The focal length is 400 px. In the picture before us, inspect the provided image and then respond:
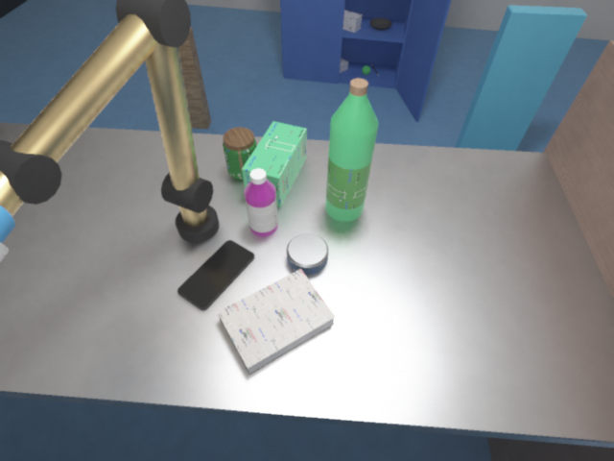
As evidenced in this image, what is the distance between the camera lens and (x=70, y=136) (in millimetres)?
543

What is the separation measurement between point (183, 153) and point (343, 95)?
1994 millimetres

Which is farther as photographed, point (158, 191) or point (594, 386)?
point (158, 191)

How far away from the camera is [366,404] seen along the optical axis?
0.648 m

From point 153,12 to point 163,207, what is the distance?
1.532 ft

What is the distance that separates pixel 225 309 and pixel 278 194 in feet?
0.951

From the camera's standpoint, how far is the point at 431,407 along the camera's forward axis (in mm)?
646

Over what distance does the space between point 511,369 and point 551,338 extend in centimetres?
10.6

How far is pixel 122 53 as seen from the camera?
539mm

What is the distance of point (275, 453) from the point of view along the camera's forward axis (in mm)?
1251

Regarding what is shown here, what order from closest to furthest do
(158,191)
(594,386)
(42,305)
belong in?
(594,386) → (42,305) → (158,191)

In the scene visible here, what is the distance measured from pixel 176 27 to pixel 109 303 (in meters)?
0.504

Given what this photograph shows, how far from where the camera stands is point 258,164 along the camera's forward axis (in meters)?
0.872

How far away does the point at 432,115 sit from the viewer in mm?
2384

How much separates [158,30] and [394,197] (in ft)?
1.980

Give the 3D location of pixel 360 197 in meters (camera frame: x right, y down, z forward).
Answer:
(0.112, -0.070, 0.844)

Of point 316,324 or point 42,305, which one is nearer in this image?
point 316,324

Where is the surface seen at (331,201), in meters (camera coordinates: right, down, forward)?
(0.053, -0.063, 0.864)

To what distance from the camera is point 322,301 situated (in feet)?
2.399

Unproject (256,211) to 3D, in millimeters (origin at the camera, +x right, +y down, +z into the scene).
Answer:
(-101, -38, 802)

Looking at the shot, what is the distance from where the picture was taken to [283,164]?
2.863 feet

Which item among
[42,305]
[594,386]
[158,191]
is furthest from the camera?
[158,191]
